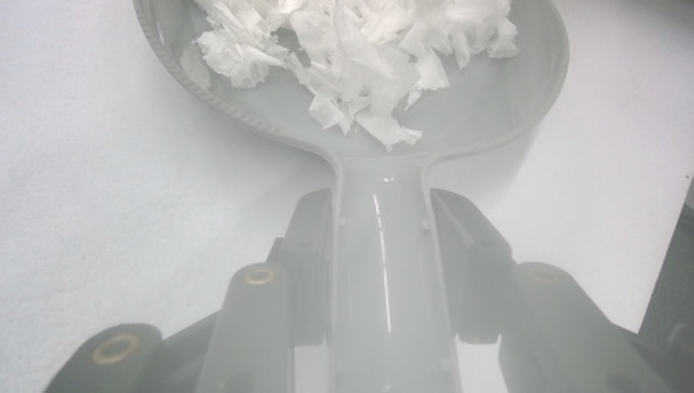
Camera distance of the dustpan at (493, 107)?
15.9 cm.
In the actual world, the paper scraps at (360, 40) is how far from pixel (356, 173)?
7.7 cm.
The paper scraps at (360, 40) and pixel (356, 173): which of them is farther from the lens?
The paper scraps at (360, 40).
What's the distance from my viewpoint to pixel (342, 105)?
14.6 cm.
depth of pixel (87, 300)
10.6 cm.
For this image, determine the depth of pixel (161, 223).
12.0 cm.
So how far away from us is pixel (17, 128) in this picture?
12.5 cm.
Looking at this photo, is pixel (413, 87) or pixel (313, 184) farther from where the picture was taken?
Pixel (413, 87).
